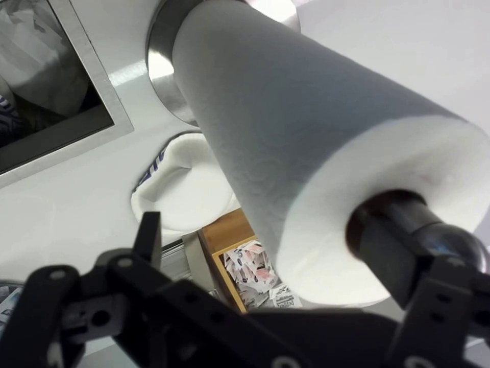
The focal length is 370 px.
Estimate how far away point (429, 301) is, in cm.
9.0
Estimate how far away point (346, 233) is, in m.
0.17
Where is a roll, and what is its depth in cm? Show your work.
Pixel: (295, 117)
Endpoints: (266, 248), (361, 66)
Size in the image = sqrt((361 - 266)**2 + (248 - 66)**2) = 205 px
Real size ~ 10.2 cm
Depth = focal length * real size / size in the image = 370 * 10.2 / 205 = 18.4 cm
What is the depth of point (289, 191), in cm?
15.7
